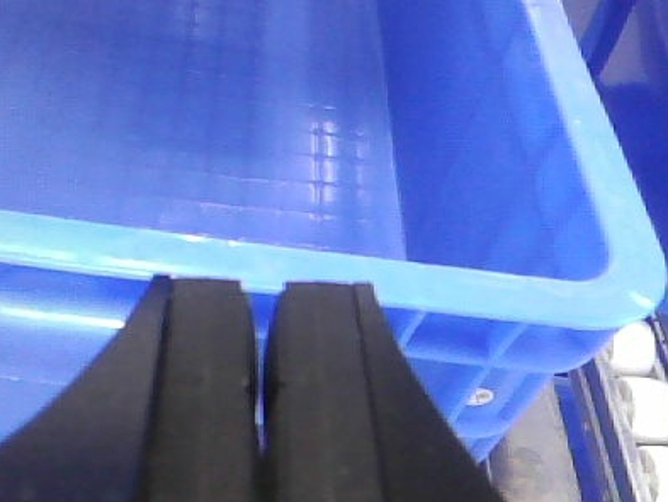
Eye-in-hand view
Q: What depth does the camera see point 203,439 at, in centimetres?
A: About 8.6 cm.
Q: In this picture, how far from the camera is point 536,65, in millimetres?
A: 307 mm.
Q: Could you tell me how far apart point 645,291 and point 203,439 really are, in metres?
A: approx 0.177 m
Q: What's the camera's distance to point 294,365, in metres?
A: About 0.101 m.
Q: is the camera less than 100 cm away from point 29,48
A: Yes
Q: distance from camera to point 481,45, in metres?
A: The depth is 0.363 m.
